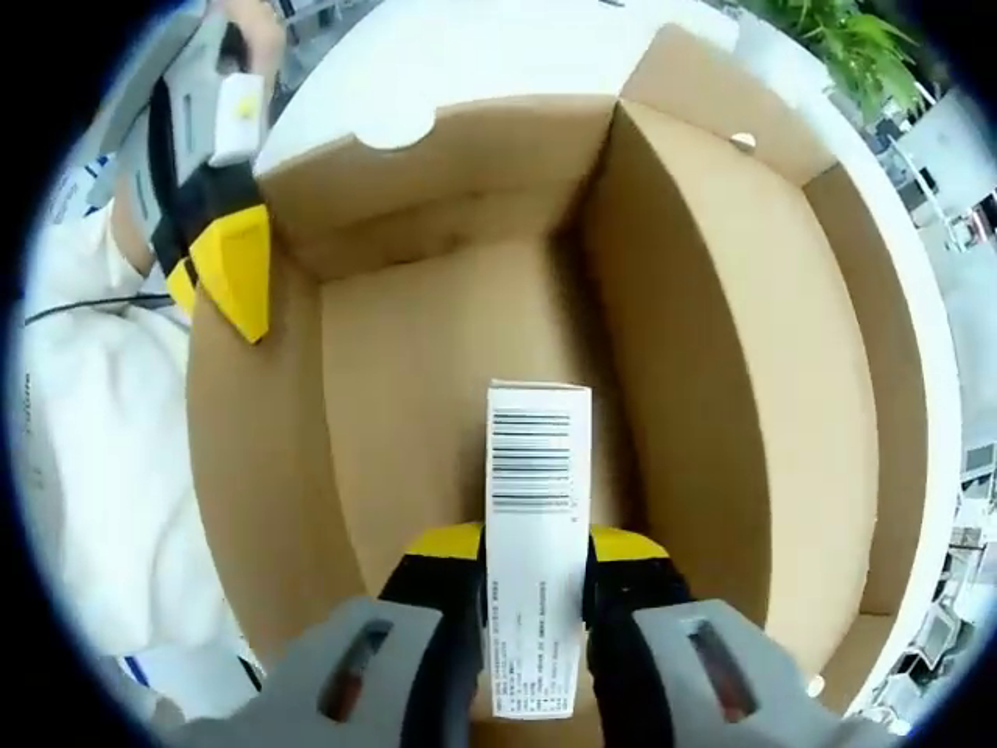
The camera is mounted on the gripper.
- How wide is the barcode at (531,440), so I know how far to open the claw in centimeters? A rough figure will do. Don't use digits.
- Two centimetres.
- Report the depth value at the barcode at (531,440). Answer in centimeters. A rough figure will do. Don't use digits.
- Eight centimetres.
